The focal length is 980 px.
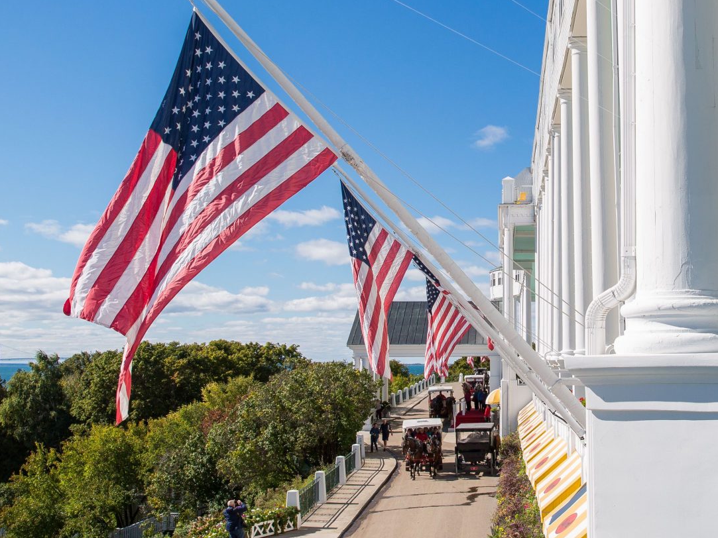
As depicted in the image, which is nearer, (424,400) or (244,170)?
(244,170)

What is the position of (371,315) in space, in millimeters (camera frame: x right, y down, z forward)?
(241, 708, 15361)

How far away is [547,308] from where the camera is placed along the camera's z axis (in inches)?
1195

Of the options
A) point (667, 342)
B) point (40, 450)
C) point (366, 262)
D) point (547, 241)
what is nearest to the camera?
point (667, 342)

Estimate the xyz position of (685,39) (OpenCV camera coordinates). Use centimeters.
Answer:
(199, -140, 570)

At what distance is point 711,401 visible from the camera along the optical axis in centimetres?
514

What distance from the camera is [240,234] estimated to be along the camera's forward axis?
9186 millimetres

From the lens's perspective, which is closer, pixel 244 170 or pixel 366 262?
pixel 244 170

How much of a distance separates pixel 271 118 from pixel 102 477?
42.5m

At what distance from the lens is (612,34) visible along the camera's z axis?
1284cm

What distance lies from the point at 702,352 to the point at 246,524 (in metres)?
21.9

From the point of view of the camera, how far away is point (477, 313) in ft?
34.4

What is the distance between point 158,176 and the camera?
9343 millimetres

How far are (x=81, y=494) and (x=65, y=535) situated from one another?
6.14ft

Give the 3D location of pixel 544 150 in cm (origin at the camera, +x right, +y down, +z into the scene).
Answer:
(612, -392, 3149)

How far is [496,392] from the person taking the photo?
135 ft

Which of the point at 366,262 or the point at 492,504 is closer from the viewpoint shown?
the point at 366,262

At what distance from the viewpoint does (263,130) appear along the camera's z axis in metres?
9.36

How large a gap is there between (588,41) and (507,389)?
24468 mm

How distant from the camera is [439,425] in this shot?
32595mm

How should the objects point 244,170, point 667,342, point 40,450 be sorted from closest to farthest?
point 667,342 < point 244,170 < point 40,450

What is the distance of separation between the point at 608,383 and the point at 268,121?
16.2 feet

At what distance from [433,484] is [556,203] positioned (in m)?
9.64
